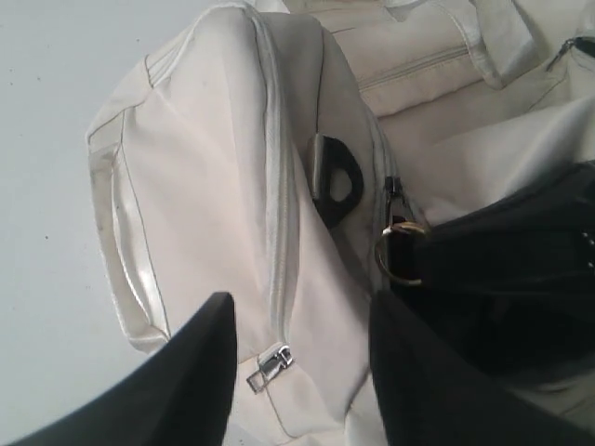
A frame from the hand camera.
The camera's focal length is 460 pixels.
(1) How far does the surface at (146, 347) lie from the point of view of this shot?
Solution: about 30.4cm
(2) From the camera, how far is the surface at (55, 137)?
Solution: about 41.7cm
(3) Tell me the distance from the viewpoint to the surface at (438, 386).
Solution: about 7.4cm
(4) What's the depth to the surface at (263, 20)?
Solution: about 22.7cm
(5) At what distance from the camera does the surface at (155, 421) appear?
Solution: about 6.5cm
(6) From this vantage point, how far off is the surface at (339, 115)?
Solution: about 23.0cm
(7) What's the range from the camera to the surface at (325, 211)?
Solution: about 20.1cm
